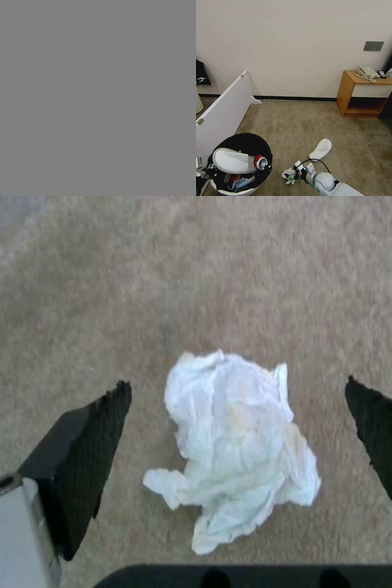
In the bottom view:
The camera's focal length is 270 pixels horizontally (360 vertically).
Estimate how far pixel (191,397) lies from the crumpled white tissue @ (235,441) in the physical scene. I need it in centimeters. Approximately 3.9 cm.
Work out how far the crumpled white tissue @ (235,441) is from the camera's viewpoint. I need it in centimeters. Somewhere near 17.0 cm.
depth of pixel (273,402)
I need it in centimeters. 17.7 cm from the camera.
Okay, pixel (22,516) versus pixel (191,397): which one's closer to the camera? Pixel (22,516) is closer to the camera.
